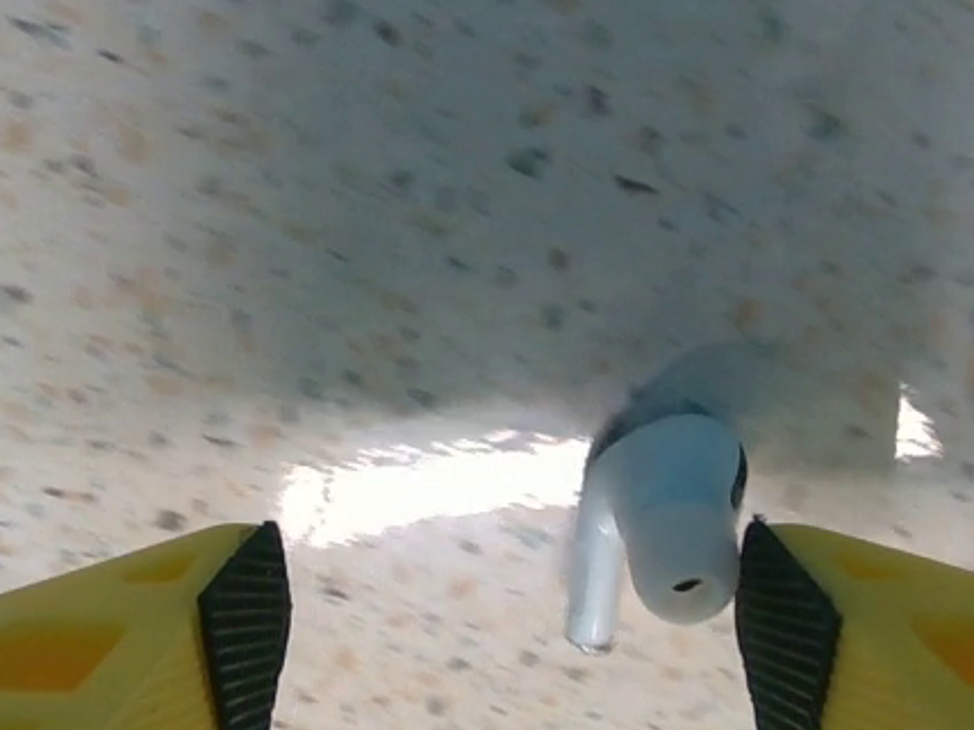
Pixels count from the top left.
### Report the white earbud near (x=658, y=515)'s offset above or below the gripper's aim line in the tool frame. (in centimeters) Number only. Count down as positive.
-0.3

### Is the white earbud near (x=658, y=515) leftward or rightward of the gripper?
right

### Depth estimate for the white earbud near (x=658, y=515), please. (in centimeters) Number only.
9.5

